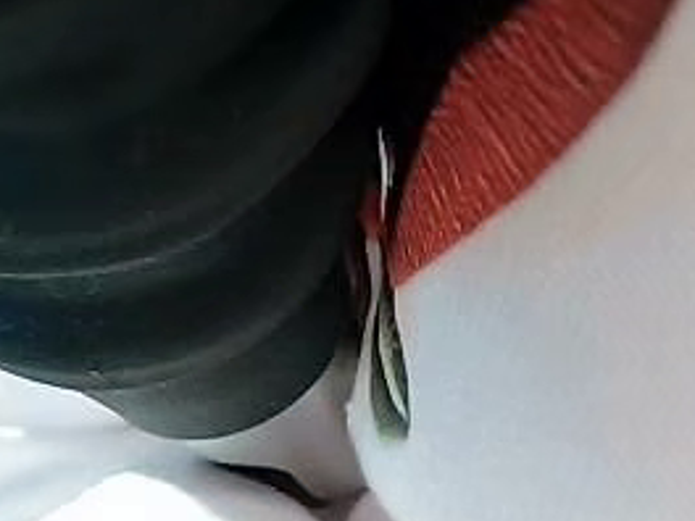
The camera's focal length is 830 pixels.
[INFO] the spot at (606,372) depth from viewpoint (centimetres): 7.5
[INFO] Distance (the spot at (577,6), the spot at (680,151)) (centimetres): 1.6
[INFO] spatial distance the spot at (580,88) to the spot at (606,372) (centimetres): 2.5
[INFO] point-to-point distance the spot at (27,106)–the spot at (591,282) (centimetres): 4.8
